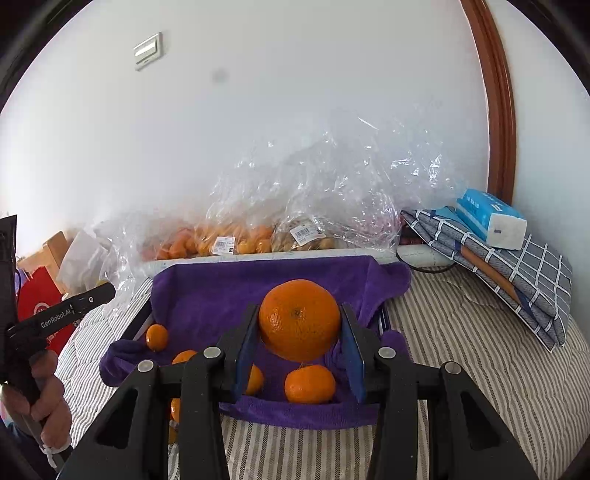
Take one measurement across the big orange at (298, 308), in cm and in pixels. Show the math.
Physical span: about 4.2 cm
Edge pixels: (295, 279), (304, 362)
Span in pixels = sqrt((304 - 295)^2 + (362 - 279)^2) = 83 px
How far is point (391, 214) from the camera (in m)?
0.300
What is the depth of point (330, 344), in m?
0.103
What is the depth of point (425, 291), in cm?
27.6
